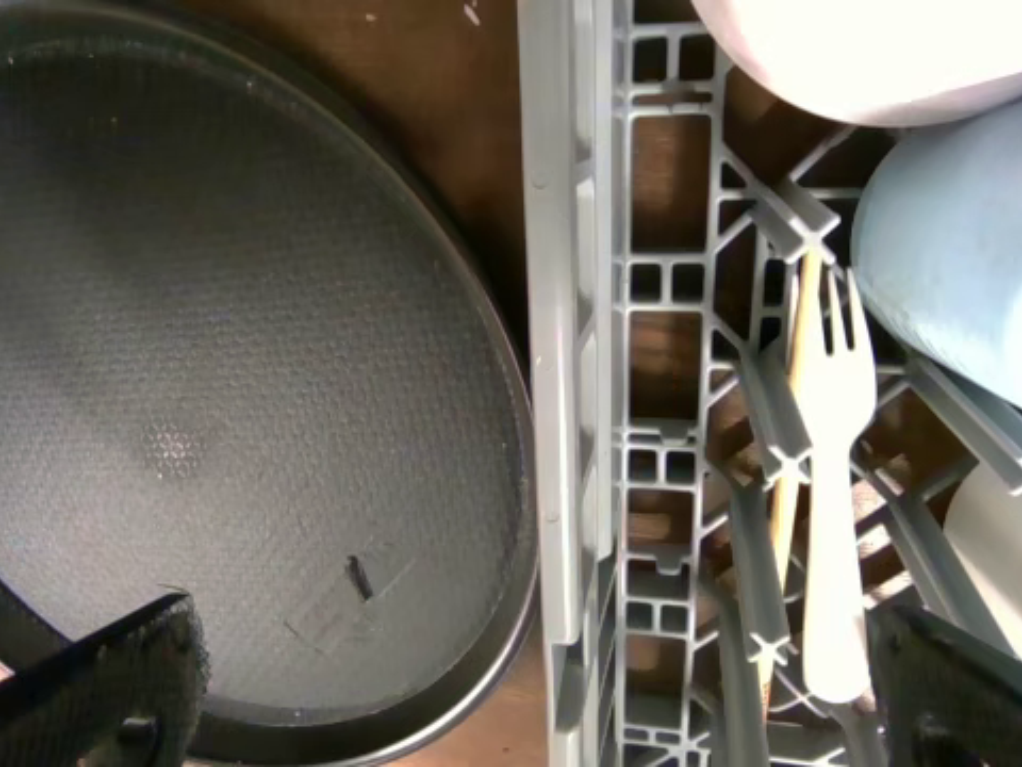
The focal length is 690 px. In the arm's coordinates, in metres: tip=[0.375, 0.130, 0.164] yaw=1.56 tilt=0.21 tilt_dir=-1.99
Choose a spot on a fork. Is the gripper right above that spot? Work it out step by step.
Fork: at (837, 397)
Going straight down, the gripper lands at: (606, 385)
Gap right in the image ≈ 0.067 m
Gap up in the image ≈ -0.009 m
Image right, in the arm's axes = (cos(yaw), sin(yaw)) = (cos(1.56), sin(1.56)) = (0.011, 1.000)
Image up, in the arm's axes = (-sin(yaw), cos(yaw)) = (-1.000, 0.011)
Move = gap right · image right + gap up · image up = 0.067 · (0.011, 1.000) + (-0.009) · (-1.000, 0.011) = (0.010, 0.067) m
Goal = tip + move = (0.375, 0.130) + (0.010, 0.067) = (0.385, 0.197) m
Distance to move = √(0.010² + 0.067²) = 0.068 m
Lined up (within 0.02 m)? 0.068 ≥ 0.02, so no
